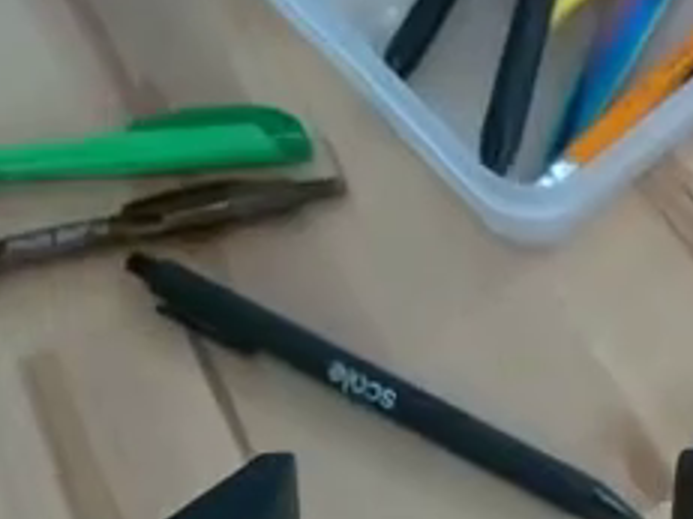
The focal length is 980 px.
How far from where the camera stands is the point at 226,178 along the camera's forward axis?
0.903ft

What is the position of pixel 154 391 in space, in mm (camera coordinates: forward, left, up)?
(252, 48, -34)

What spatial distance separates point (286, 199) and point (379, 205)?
0.025m

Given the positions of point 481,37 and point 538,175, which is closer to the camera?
point 538,175

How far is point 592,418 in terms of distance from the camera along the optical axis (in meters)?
0.228

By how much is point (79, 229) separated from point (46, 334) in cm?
3.0

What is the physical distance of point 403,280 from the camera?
25.3 cm

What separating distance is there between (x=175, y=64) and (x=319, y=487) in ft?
0.447

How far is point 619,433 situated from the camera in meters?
0.225

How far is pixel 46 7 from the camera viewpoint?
31.6cm

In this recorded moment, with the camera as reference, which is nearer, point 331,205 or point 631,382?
point 631,382

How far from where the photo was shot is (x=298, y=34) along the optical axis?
29.4 centimetres

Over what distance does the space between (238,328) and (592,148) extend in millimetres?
100

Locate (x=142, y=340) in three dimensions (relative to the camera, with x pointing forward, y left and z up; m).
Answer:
(0.259, 0.053, -0.021)

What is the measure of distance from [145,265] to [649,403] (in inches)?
5.21

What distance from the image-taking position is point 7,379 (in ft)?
0.855

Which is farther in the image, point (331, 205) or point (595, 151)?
point (331, 205)

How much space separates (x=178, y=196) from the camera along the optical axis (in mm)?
273

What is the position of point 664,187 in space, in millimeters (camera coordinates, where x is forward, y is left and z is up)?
(252, -83, 19)

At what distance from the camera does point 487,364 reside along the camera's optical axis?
239 mm

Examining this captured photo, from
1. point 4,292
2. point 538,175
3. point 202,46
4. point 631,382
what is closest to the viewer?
point 631,382

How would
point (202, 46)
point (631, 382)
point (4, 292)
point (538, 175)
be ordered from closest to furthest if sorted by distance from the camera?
point (631, 382) < point (538, 175) < point (4, 292) < point (202, 46)

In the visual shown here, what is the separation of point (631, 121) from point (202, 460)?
0.451 feet
